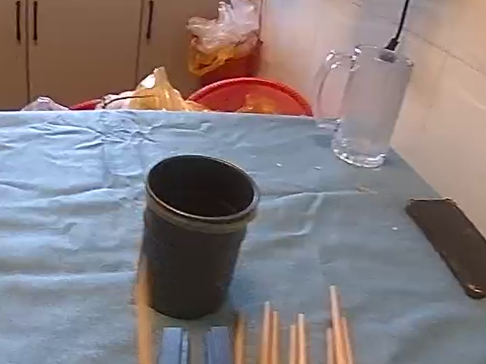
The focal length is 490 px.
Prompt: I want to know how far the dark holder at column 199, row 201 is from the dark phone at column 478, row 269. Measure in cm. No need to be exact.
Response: ~32cm

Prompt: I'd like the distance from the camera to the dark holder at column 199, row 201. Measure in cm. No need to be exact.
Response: ~37cm

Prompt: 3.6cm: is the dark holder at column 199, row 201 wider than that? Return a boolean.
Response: True

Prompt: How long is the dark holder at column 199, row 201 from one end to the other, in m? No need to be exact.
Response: ~0.12m

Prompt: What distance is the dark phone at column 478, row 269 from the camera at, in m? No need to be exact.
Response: ~0.45m

